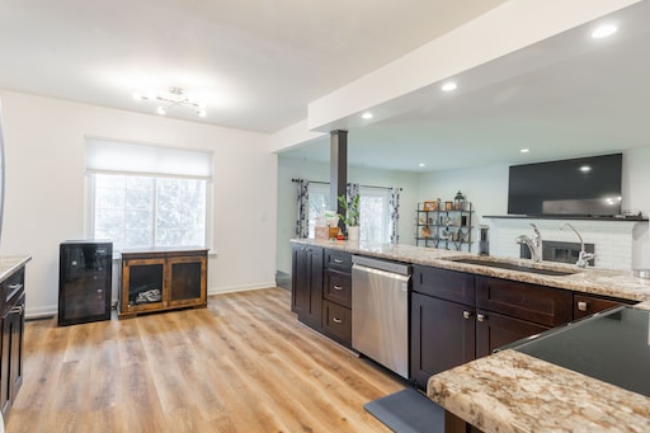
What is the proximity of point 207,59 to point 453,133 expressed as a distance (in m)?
3.51

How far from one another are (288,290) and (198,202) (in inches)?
77.0

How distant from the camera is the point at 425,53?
2.59m

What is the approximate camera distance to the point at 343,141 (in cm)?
405

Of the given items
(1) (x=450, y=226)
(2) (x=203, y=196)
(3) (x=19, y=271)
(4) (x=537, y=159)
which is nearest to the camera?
(3) (x=19, y=271)

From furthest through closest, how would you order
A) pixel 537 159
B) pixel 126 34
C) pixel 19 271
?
1. pixel 537 159
2. pixel 126 34
3. pixel 19 271

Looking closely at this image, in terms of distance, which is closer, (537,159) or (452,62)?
(452,62)

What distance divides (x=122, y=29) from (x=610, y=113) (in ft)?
16.2

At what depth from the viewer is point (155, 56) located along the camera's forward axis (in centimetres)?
287

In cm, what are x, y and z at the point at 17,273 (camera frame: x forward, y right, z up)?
(204, -189, -35)

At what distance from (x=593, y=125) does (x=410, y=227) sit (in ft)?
16.4

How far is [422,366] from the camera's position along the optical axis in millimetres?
2365

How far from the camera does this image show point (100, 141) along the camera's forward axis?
4.25 metres

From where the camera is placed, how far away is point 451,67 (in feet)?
7.83

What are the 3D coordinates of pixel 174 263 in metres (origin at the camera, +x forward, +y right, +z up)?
(4.23, -1.90, -0.59)

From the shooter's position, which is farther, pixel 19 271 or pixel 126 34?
pixel 126 34

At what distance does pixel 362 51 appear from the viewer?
8.95ft

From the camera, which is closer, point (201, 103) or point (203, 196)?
point (201, 103)

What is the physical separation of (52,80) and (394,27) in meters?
3.42

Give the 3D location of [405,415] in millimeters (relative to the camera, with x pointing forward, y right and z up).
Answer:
(2084, 490, -1219)

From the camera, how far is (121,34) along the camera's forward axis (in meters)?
2.53

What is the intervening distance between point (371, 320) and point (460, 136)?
3.46m

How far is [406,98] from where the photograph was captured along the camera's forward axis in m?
2.86
